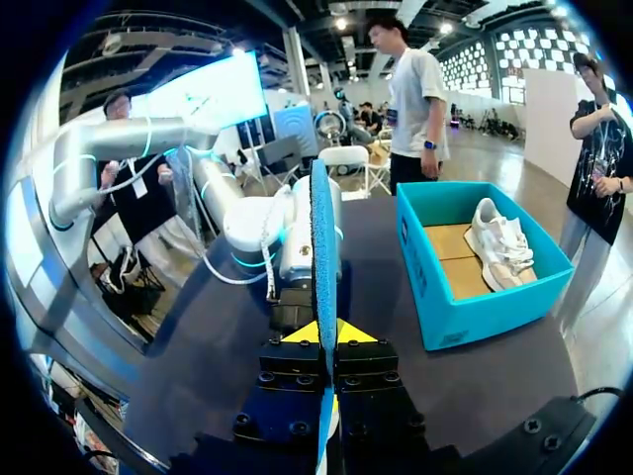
quick check: the dark blue insole at (324, 229) or the surface at (469, 194) closer to cam?
A. the dark blue insole at (324, 229)
B. the surface at (469, 194)
A. the dark blue insole at (324, 229)
From this vantage point, how far off is the surface at (252, 307)?
A. 84.7 cm
B. 22.2 cm
C. 43.4 cm
D. 11.4 cm
C. 43.4 cm
How far is the dark blue insole at (324, 229) located from the surface at (354, 283)?
A. 37.4 cm
B. 144.8 cm
C. 73.6 cm
A. 37.4 cm
Quick one: depth of the surface at (354, 283)?
A. 95.7 cm
B. 20.9 cm
C. 9.8 cm
D. 44.8 cm
D. 44.8 cm
Estimate the true distance between the surface at (420, 192) and the surface at (469, 194).
A. 15.4 cm
B. 10.4 cm
A. 15.4 cm
Quick one: depth of the surface at (292, 205)?
A. 19.7 cm
B. 34.7 cm
B. 34.7 cm
Ranking the surface at (465, 293) and the surface at (420, 192) by distance from the camera, which comes out farther?
A. the surface at (420, 192)
B. the surface at (465, 293)
A. the surface at (420, 192)
